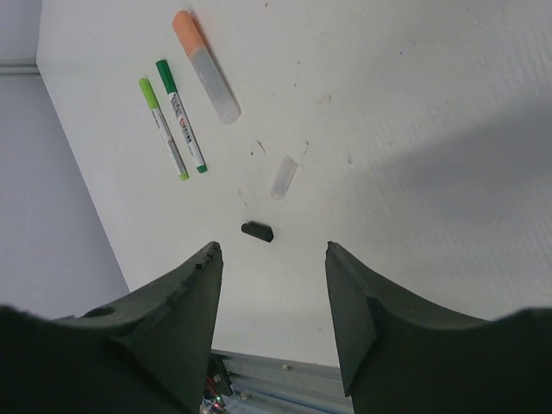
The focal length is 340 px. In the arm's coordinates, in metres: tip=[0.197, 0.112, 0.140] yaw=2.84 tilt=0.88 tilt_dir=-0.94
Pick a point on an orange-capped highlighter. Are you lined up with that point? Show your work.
Orange-capped highlighter: at (186, 32)
Going straight down, the gripper lands at: (401, 184)
Gap right in the picture ≈ -0.225 m
Gap up in the picture ≈ 0.106 m
Picture right, in the arm's axes = (cos(yaw), sin(yaw)) = (cos(2.84), sin(2.84)) = (-0.955, 0.297)
Picture up, in the arm's axes = (-sin(yaw), cos(yaw)) = (-0.297, -0.955)
Move = gap right × picture right + gap up × picture up = -0.225 × (-0.955, 0.297) + 0.106 × (-0.297, -0.955) = (0.183, -0.168) m
Goal = tip + move = (0.197, 0.112) + (0.183, -0.168) = (0.380, -0.056) m
Length of the move = √(0.183² + (-0.168)²) = 0.248 m
Lined up (within 0.02 m)? 0.248 ≥ 0.02, so no
